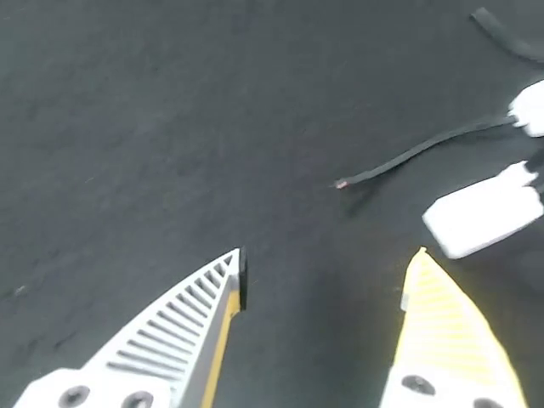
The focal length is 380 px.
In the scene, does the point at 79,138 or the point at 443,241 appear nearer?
the point at 443,241

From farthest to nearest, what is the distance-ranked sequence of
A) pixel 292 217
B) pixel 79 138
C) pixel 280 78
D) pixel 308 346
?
pixel 280 78 → pixel 79 138 → pixel 292 217 → pixel 308 346

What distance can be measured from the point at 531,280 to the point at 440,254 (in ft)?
0.145

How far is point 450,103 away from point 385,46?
5.9 centimetres

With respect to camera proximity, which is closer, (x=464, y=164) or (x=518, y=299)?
(x=518, y=299)

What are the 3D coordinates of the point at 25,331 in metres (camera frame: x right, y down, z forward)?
(-0.112, 0.057, 0.175)

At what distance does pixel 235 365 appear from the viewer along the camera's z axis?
17.0 cm

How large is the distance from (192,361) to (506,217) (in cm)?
16.2

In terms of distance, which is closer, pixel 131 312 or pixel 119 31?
pixel 131 312

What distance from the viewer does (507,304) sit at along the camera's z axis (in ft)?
0.598

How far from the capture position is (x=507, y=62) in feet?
0.823

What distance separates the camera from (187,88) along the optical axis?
9.43 inches

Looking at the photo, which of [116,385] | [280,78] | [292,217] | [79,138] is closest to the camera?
[116,385]

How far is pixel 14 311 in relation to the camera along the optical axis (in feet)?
0.587

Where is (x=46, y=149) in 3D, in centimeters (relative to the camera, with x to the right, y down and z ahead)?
(-12.8, -3.2, 21.9)

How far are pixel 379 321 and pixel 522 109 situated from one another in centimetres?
15.6

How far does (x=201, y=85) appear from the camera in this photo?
9.47 inches

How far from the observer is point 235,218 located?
20.1 centimetres

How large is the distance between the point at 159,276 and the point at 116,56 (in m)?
0.153

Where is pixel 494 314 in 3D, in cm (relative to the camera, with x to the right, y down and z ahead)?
(10.4, 5.1, 18.0)

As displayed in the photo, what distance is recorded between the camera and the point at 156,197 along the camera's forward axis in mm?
206

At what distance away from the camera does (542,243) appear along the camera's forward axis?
19.6 centimetres
